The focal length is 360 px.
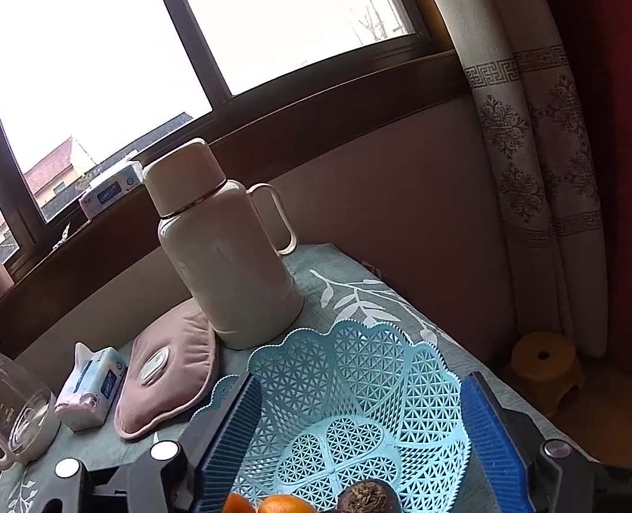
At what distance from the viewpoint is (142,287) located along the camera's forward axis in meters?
0.626

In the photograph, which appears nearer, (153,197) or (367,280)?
(153,197)

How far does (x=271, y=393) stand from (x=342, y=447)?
8.0 centimetres

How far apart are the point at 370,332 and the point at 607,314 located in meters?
0.923

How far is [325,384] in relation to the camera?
0.948 feet

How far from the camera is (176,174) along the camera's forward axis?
0.359 metres

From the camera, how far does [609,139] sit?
1.937ft

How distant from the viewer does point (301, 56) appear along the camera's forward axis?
28.64 inches

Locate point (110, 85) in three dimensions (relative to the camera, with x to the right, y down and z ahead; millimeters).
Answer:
(-459, -380, 635)

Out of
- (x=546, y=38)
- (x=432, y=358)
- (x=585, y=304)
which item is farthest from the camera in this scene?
(x=585, y=304)

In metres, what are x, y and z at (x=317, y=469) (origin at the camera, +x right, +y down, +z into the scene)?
(-0.003, 0.158, 0.234)

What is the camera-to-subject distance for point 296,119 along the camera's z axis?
643 millimetres

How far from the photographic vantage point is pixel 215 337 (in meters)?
0.444

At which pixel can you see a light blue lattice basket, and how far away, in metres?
[362,366], 0.276 metres

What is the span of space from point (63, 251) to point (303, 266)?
0.460 m

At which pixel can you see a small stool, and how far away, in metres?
[544,361], 0.804 metres

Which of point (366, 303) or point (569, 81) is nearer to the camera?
point (366, 303)

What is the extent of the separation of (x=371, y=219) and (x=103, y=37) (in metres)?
0.750

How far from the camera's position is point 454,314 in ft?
2.908
